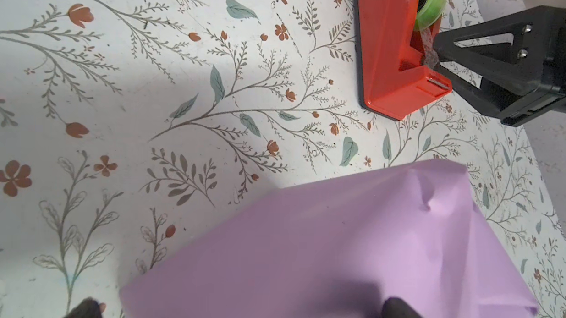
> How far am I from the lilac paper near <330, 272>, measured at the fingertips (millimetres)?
30 mm.
